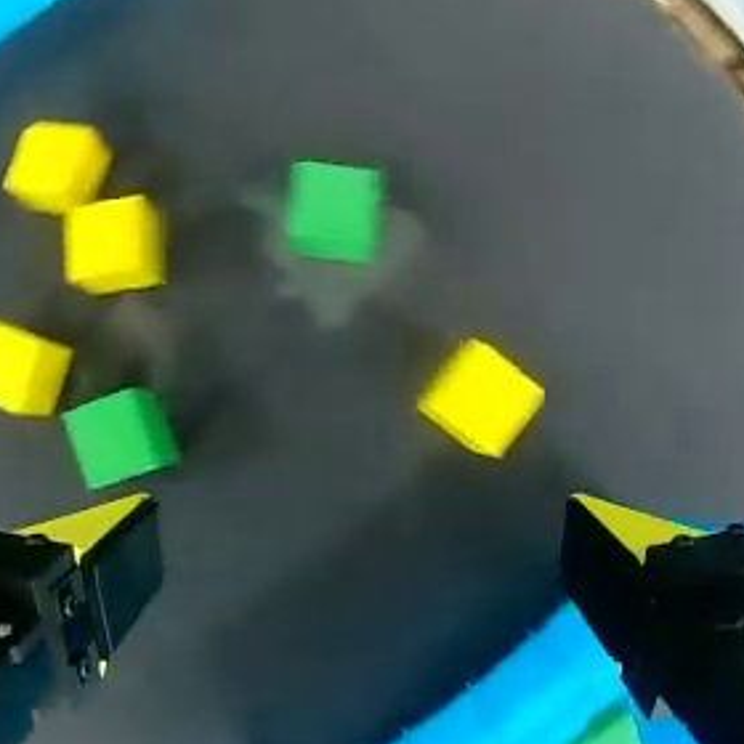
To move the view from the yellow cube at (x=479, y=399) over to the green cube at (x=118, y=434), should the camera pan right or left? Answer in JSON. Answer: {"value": "left"}
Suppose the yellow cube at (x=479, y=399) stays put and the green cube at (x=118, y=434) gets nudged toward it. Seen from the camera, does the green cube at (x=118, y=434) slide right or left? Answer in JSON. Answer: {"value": "right"}
